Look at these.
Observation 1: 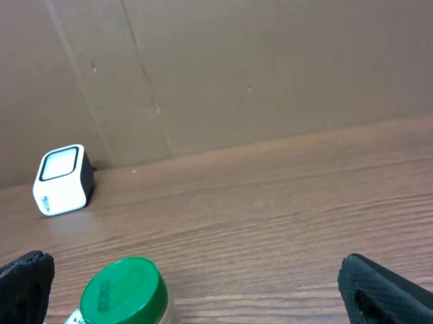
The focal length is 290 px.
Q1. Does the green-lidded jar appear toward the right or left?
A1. left

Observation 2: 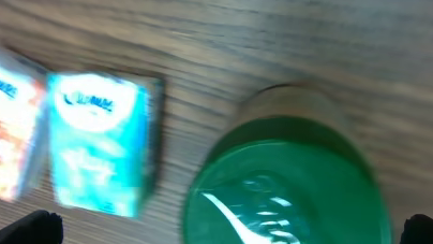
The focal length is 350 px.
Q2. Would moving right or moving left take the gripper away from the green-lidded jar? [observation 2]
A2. left

